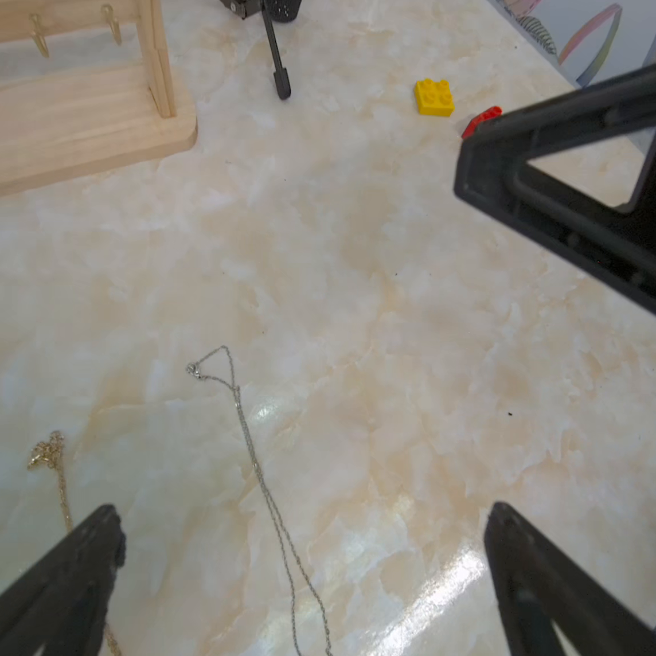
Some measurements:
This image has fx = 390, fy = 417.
**How far is the yellow brick near (x=432, y=92) from where the picture was taken in cm? Round it. Digits only.**
36

**How far above or below the gripper's pointing line does the yellow brick near (x=432, y=92) sit in the in-hand camera in cm? Round it. Digits only. Count up as positive.**
+9

**What direction, left or right, puts the gripper in line with the yellow brick near (x=432, y=92)?**
right

